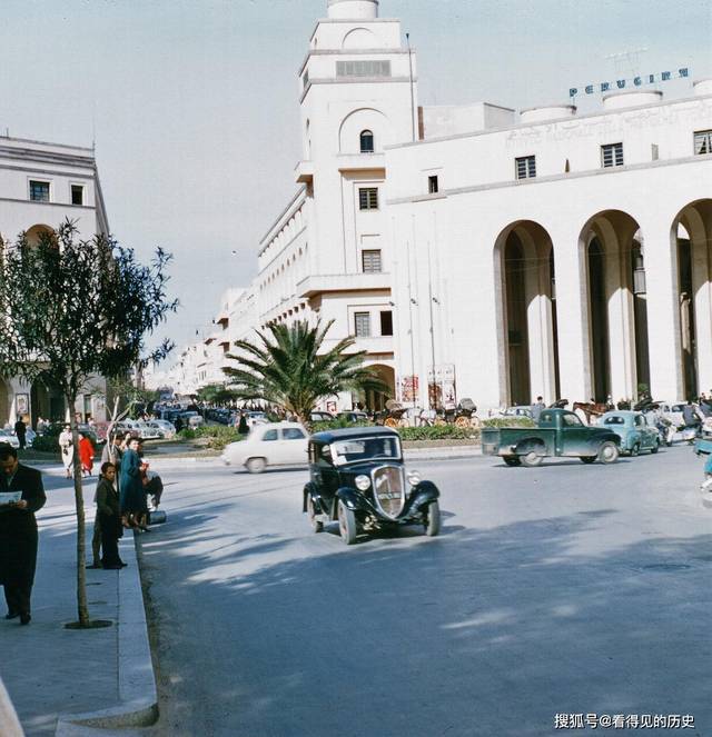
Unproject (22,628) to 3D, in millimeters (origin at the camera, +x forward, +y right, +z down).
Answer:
(9617, -2939, 2297)

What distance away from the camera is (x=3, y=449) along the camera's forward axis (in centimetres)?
998

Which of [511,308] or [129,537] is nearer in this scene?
[129,537]

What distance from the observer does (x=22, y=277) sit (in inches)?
411

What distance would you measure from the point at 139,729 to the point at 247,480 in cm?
2242

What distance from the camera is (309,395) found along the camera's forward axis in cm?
3962

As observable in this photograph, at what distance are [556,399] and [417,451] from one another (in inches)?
956

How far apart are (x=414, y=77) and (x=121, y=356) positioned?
5922 centimetres

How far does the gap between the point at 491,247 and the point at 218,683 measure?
4989cm

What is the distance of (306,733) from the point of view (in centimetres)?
646

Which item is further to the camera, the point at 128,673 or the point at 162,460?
the point at 162,460

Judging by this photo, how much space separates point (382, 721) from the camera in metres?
6.55

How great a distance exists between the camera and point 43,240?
34.9 ft

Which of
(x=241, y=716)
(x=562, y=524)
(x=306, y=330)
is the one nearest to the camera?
(x=241, y=716)

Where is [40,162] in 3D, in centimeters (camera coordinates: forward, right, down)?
(6288, -1819, -1187)

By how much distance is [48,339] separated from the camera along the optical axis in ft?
33.8

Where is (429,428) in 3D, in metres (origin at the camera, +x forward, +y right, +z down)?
(40.66, 2.76, 2.24)

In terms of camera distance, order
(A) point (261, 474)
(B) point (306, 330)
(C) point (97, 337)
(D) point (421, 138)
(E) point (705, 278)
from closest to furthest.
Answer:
(C) point (97, 337)
(A) point (261, 474)
(B) point (306, 330)
(E) point (705, 278)
(D) point (421, 138)

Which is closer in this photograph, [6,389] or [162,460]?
[162,460]

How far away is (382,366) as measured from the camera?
6688 centimetres

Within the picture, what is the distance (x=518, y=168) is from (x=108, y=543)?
47.8m

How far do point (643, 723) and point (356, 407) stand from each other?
173 feet

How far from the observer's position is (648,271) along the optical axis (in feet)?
170
